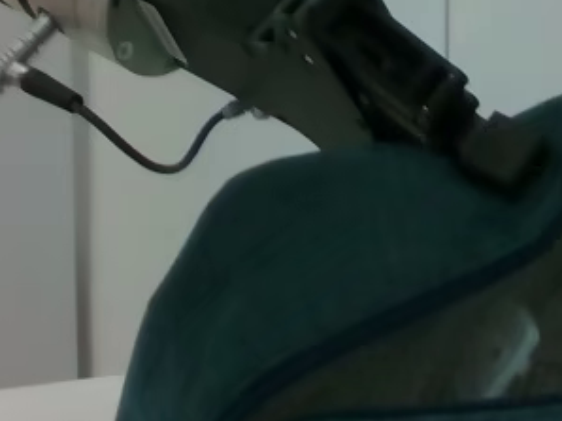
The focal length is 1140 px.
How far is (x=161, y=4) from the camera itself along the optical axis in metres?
0.372

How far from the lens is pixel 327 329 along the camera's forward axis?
25.6cm

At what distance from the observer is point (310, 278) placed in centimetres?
26.5

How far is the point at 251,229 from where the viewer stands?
276mm

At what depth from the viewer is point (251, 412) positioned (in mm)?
250

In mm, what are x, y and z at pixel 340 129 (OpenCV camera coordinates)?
(18, -24, 343)

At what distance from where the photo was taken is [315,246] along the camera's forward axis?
0.270m

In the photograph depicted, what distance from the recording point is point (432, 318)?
10.22 inches

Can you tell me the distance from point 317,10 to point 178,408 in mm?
122

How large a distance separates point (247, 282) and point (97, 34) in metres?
0.150

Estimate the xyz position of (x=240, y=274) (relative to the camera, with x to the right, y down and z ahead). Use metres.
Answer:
(-0.010, 0.015, 0.270)

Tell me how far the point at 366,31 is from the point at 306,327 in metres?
0.103

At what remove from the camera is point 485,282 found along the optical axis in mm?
266

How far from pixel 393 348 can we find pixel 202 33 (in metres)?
0.148

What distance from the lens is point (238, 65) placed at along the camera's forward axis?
1.188 ft

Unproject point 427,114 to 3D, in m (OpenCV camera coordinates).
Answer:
(0.040, -0.026, 0.308)
